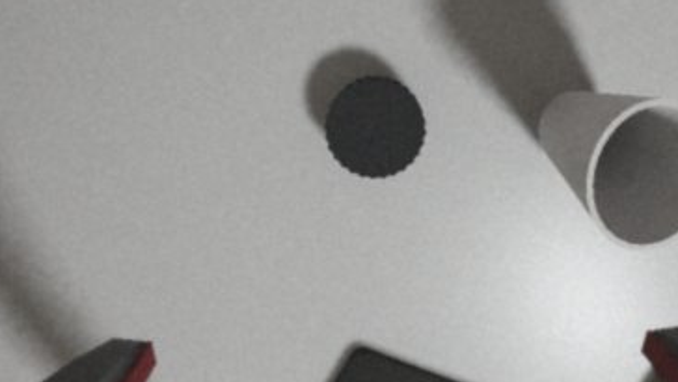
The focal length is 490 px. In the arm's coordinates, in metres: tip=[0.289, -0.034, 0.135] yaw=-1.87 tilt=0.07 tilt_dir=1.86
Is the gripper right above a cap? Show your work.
Cap: at (375, 127)
Spot straight below the gripper: (393, 132)
Error right in the image ≈ -0.010 m
Error up in the image ≈ 0.002 m
Image right, in the arm's axes = (cos(yaw), sin(yaw)) = (cos(-1.87), sin(-1.87)) = (-0.295, -0.956)
Image up, in the arm's axes = (-sin(yaw), cos(yaw)) = (0.956, -0.295)
Move = error right × image right + error up × image up = -0.010 × (-0.295, -0.956) + 0.002 × (0.956, -0.295) = (0.005, 0.009) m
Target = tip + move = (0.289, -0.034) + (0.005, 0.009) = (0.294, -0.025) m
Length of the move = √(0.005² + 0.009²) = 0.010 m
Lined up (within 0.02 m)? 0.010 < 0.02, so yes
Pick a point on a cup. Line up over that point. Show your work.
Cup: at (634, 164)
Spot straight below the gripper: (393, 132)
Error right in the image ≈ 0.140 m
Error up in the image ≈ -0.010 m
Image right, in the arm's axes = (cos(yaw), sin(yaw)) = (cos(-1.87), sin(-1.87)) = (-0.295, -0.956)
Image up, in the arm's axes = (-sin(yaw), cos(yaw)) = (0.956, -0.295)
Move = error right × image right + error up × image up = 0.140 × (-0.295, -0.956) + (-0.010) × (0.956, -0.295) = (-0.051, -0.131) m
Target = tip + move = (0.289, -0.034) + (-0.051, -0.131) = (0.238, -0.165) m
Length of the move = √((-0.051)² + (-0.131)²) = 0.141 m
Lined up already (within 0.02 m)? 0.141 ≥ 0.02, so no
